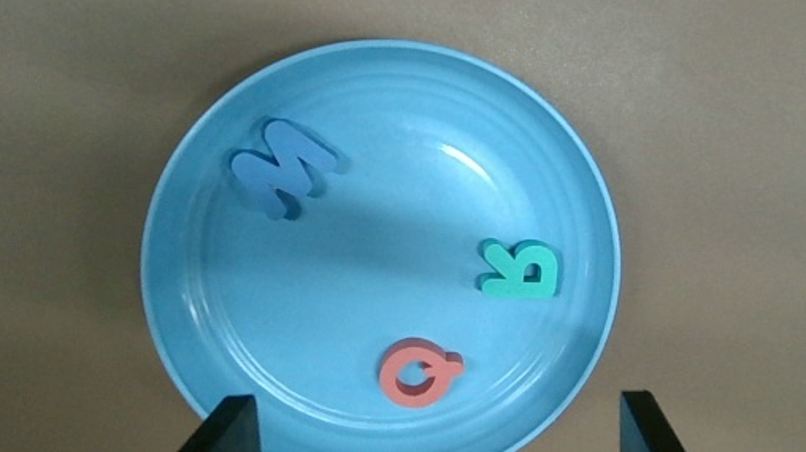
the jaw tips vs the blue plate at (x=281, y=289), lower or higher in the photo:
lower
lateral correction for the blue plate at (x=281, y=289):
left
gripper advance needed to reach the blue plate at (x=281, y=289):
109 millimetres
